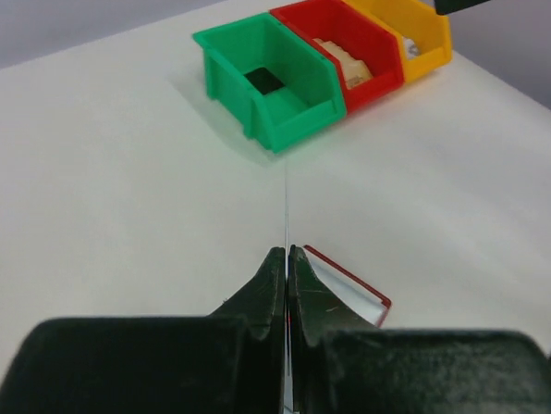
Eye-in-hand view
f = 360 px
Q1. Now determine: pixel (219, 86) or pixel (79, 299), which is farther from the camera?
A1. pixel (219, 86)

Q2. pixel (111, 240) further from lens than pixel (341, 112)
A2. No

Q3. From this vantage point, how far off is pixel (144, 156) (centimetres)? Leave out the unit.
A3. 44.5

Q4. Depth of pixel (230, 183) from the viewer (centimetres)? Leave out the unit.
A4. 43.0

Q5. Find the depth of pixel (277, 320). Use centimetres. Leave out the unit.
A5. 7.5

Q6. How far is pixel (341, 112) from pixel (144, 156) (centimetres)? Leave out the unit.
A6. 25.5

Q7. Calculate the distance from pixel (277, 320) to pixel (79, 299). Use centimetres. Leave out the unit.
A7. 32.9

